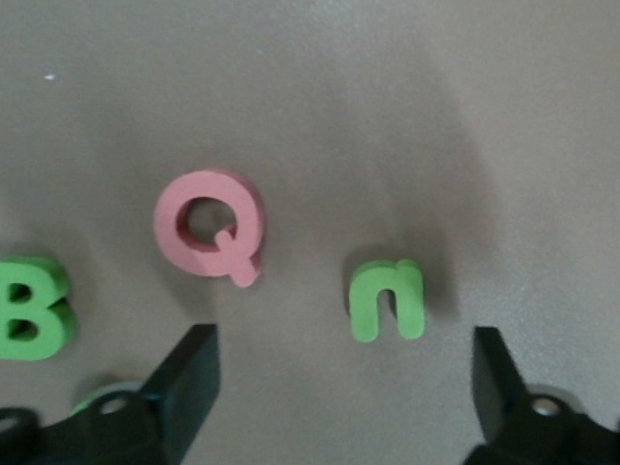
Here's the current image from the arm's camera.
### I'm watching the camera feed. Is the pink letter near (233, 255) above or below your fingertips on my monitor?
Above.

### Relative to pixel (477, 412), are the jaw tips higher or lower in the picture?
Higher.

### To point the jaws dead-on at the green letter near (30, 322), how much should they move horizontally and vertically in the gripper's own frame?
10.4 cm to the left and 1.0 cm up.

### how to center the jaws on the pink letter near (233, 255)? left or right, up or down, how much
3.4 cm to the left and 3.5 cm up.

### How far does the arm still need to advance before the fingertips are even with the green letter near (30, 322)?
0.6 cm.

